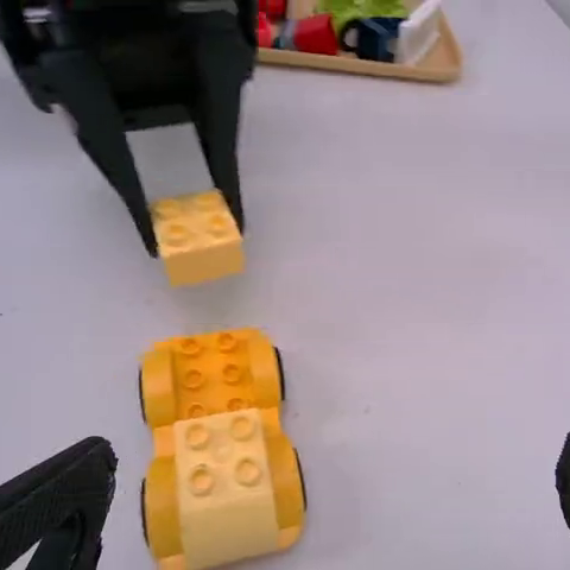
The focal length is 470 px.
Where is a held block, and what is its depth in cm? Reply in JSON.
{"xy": [197, 240], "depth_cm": 18.3}
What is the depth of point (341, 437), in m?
0.218
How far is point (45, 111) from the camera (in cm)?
22.3
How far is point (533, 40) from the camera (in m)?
0.516
